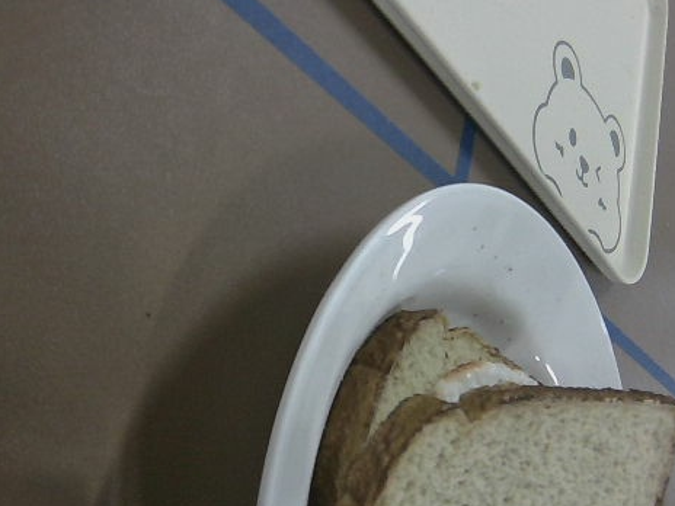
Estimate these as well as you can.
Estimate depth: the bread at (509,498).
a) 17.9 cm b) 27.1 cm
a) 17.9 cm
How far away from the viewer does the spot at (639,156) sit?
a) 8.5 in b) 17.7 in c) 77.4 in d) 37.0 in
b) 17.7 in
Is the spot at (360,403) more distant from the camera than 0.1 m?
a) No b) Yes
b) Yes
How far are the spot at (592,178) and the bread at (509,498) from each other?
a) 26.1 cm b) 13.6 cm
a) 26.1 cm
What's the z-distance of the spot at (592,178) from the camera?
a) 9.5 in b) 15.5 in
b) 15.5 in
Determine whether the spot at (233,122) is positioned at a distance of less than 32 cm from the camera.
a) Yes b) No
a) Yes
